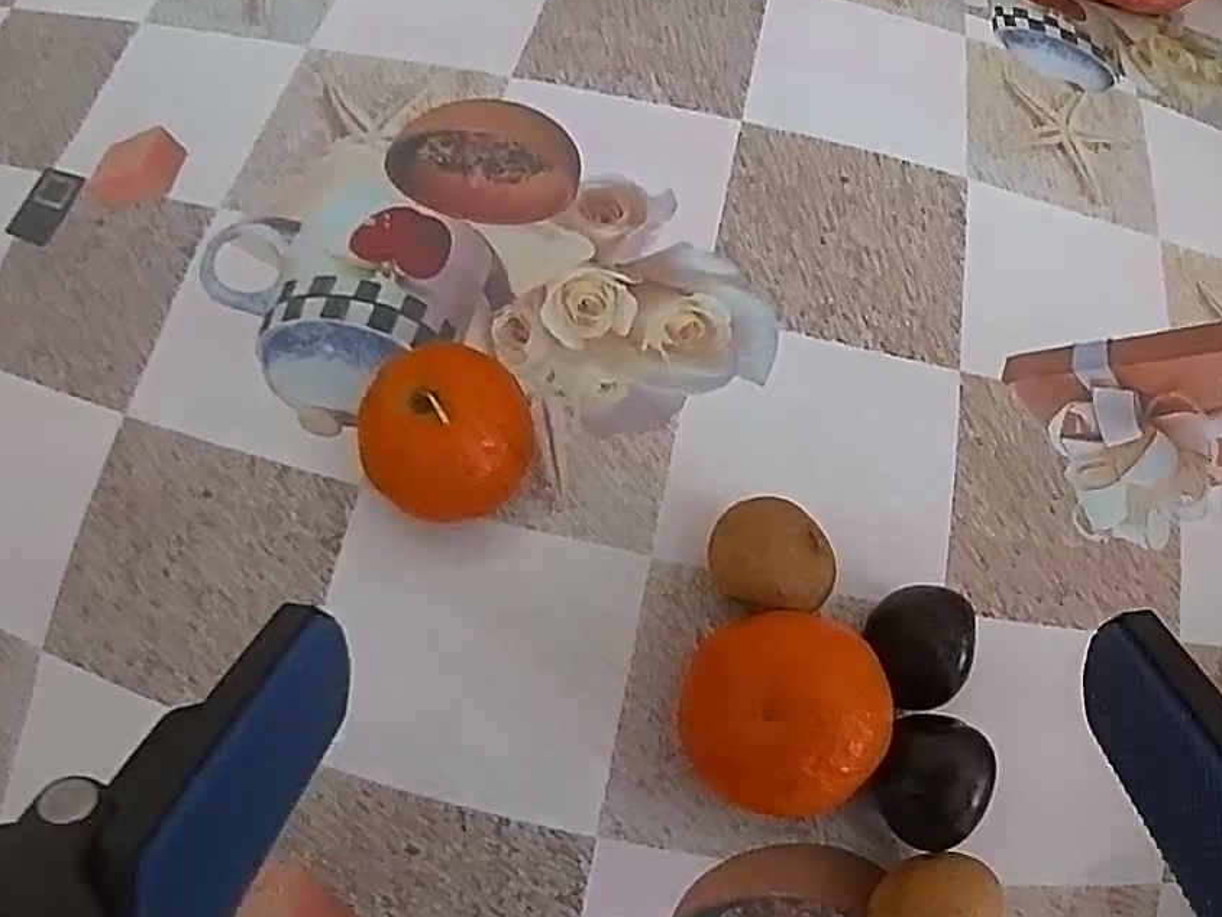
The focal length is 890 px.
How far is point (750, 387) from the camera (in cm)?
21.3
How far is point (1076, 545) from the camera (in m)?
0.205
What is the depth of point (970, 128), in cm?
26.0
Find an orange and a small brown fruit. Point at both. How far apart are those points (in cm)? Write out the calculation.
Orange: pixel (785, 707), depth ≈ 14.9 cm
Small brown fruit: pixel (769, 557), depth ≈ 17.2 cm
Offset across the image ≈ 2.3 cm
Depth offset = 17.2 - 14.9 = 2.3 cm
Total distance = √(offset across the image² + depth offset²) = √(2.3² + 2.3²) = 3.3 cm
